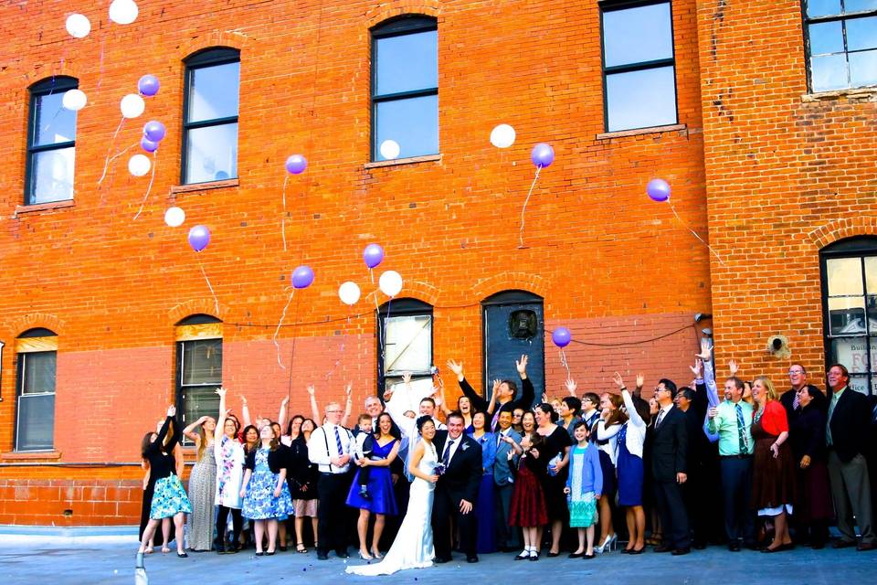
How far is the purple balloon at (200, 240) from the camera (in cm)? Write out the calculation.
Endpoints: (199, 225), (199, 252)
Physical span ≈ 38.6 cm
Apparent span = 252 - 225 = 27 px
Focal length ≈ 980 px
Distance = focal length * physical span / apparent span = 980 * 38.6 / 27 = 1401.0 cm
